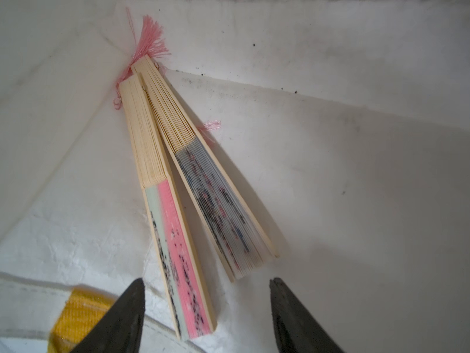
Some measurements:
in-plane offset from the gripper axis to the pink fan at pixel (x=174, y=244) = 28 mm to the left and 24 mm down
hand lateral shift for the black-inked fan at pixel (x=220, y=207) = 8 mm to the right
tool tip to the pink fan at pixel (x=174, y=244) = 64 mm
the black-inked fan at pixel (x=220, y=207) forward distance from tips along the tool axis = 68 mm
